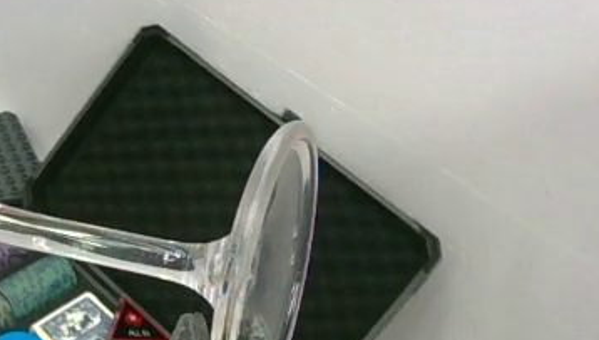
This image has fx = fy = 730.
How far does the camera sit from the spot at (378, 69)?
It's roughly 610 millimeters from the lens.

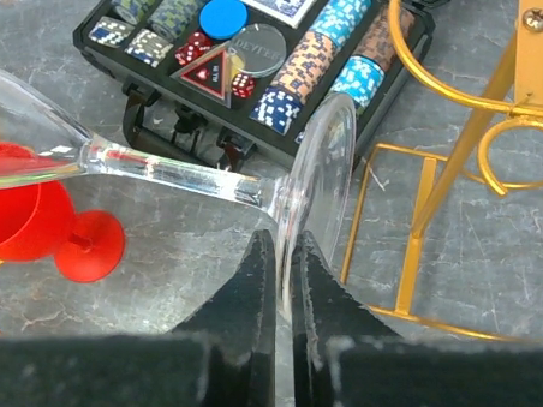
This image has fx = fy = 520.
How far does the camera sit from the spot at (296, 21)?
It's roughly 520 millimeters from the lens.

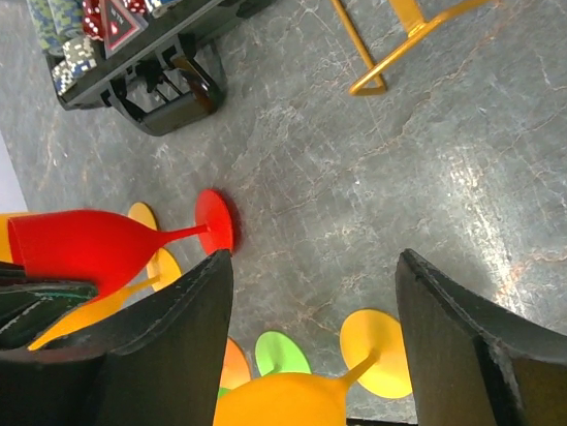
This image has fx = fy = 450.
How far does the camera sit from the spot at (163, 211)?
It's roughly 524 millimeters from the lens.

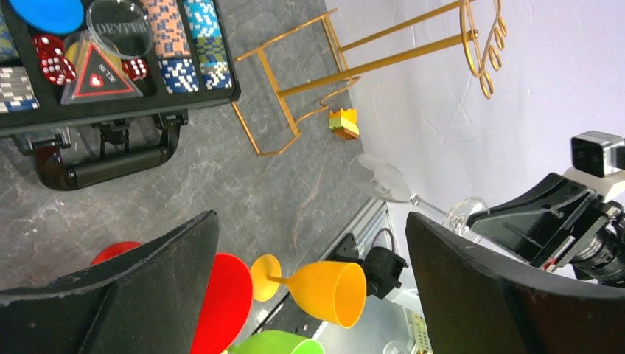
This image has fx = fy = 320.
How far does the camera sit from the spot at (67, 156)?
It's roughly 313 millimeters from the lens.

